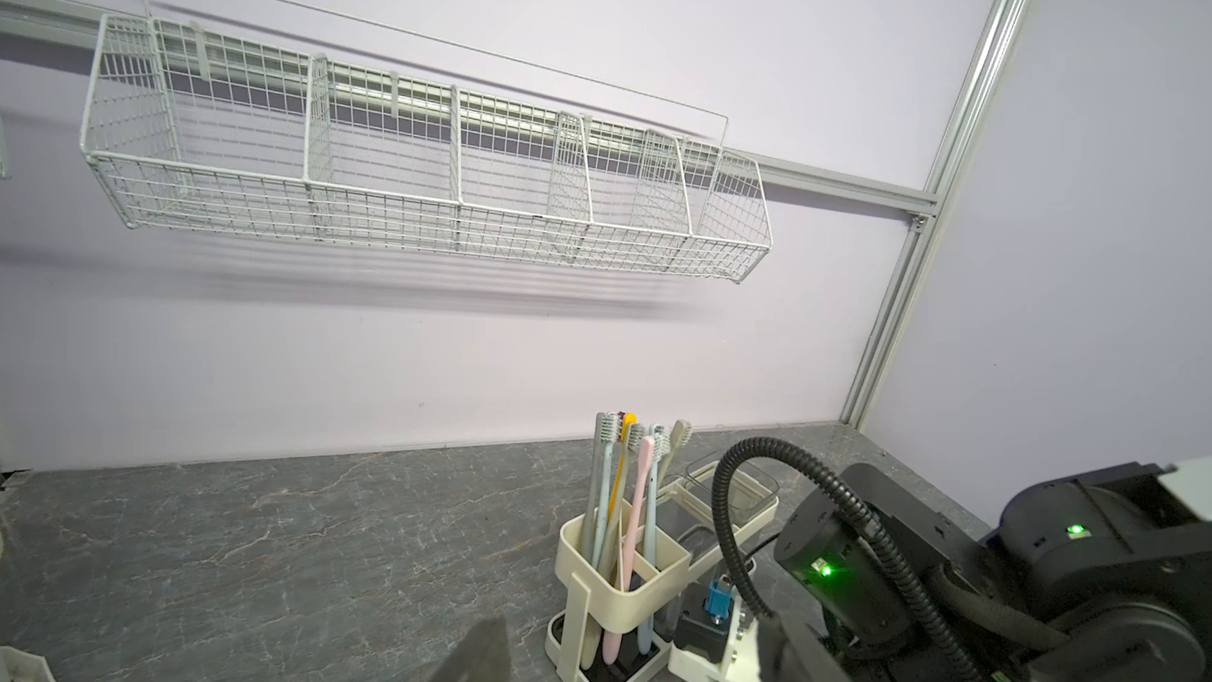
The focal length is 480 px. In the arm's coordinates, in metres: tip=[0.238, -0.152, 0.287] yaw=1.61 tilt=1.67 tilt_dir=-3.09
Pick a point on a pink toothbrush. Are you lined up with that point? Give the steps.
Pink toothbrush: pixel (646, 441)
Spot straight below the gripper: below the image
Error right in the image ≈ 0.029 m
Error up in the image ≈ 0.219 m
Image right, in the arm's axes = (cos(yaw), sin(yaw)) = (cos(1.61), sin(1.61)) = (-0.039, 0.999)
Image up, in the arm's axes = (-sin(yaw), cos(yaw)) = (-0.999, -0.039)
Move = error right × image right + error up × image up = 0.029 × (-0.039, 0.999) + 0.219 × (-0.999, -0.039) = (-0.220, 0.020) m
Target = tip + move = (0.238, -0.152) + (-0.220, 0.020) = (0.018, -0.132) m
Length of the move = √((-0.220)² + 0.020²) = 0.221 m
Lined up (within 0.02 m)? 0.221 ≥ 0.02, so no
